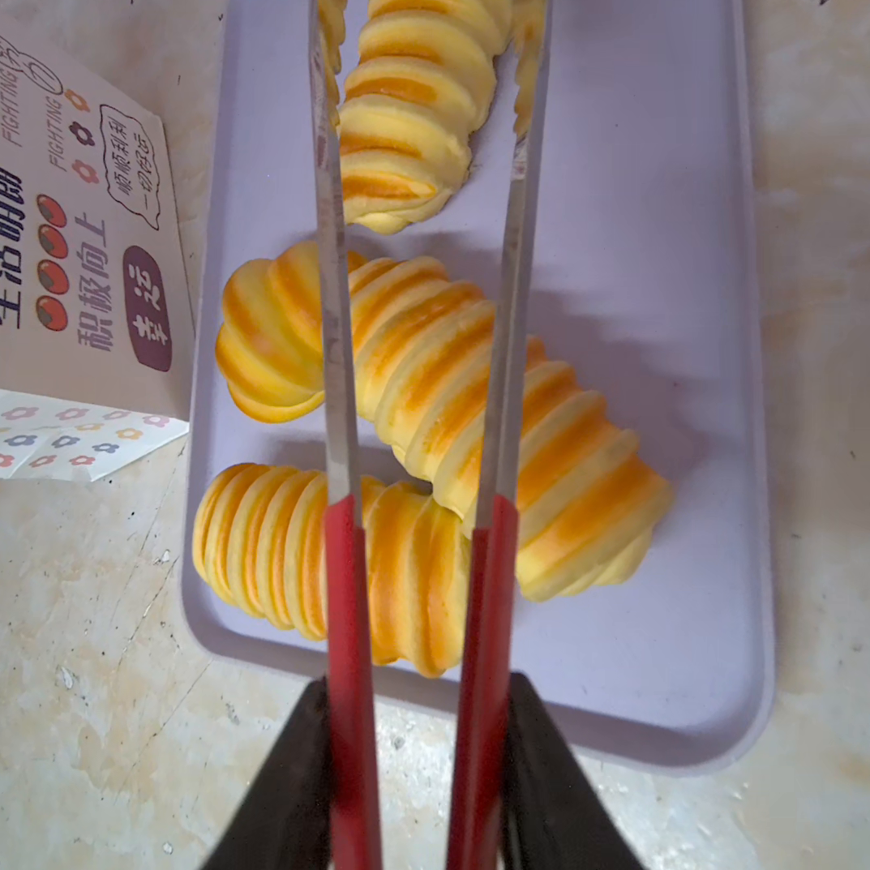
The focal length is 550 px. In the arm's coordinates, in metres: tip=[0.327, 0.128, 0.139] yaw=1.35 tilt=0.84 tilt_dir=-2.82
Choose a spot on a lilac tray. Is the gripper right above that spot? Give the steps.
Lilac tray: pixel (646, 660)
Spot straight below the gripper: (410, 722)
Offset right in the picture ≈ 0.021 m
Offset up in the picture ≈ -0.008 m, after correcting for the viewing angle (in raw pixels, the point is above the landing spot)
Picture right, in the arm's axes = (cos(yaw), sin(yaw)) = (cos(1.35), sin(1.35)) = (0.219, 0.976)
Picture up, in the arm's axes = (-sin(yaw), cos(yaw)) = (-0.976, 0.219)
Move = offset right × picture right + offset up × picture up = 0.021 × (0.219, 0.976) + (-0.008) × (-0.976, 0.219) = (0.012, 0.019) m
Target = tip + move = (0.327, 0.128) + (0.012, 0.019) = (0.339, 0.147) m
Distance to move = √(0.012² + 0.019²) = 0.022 m
Lined up (within 0.02 m)? 0.022 ≥ 0.02, so no
